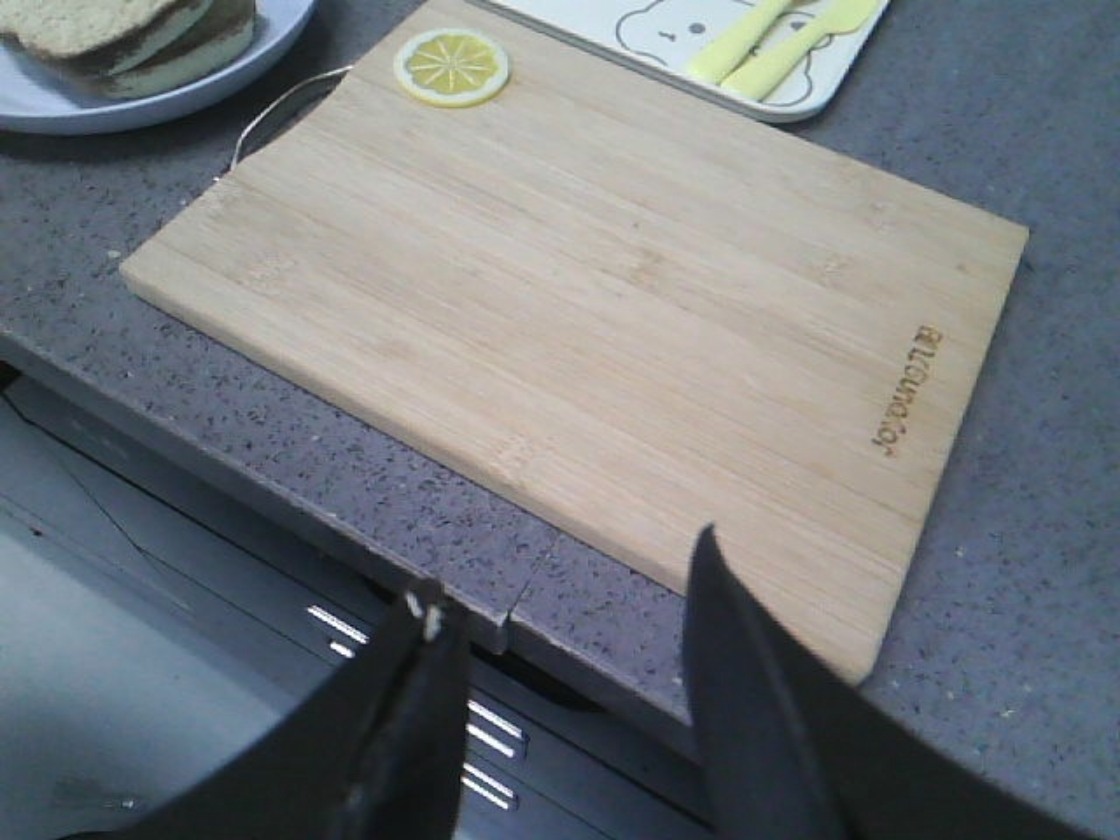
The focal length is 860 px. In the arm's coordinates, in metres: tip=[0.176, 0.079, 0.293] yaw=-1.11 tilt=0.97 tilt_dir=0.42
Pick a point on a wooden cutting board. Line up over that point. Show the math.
Wooden cutting board: at (595, 298)
Spot straight below the gripper: (546, 837)
Offset right in the image ≈ 0.021 m
Offset up in the image ≈ 0.204 m
Image right, in the arm's axes = (cos(yaw), sin(yaw)) = (cos(-1.11), sin(-1.11)) = (0.445, -0.896)
Image up, in the arm's axes = (-sin(yaw), cos(yaw)) = (0.896, 0.445)
Move = offset right × image right + offset up × image up = 0.021 × (0.445, -0.896) + 0.204 × (0.896, 0.445) = (0.192, 0.072) m
New position = tip + move = (0.176, 0.079) + (0.192, 0.072) = (0.368, 0.151) m
Distance to move = √(0.192² + 0.072²) = 0.205 m
Already lined up (within 0.02 m)? 0.205 ≥ 0.02, so no
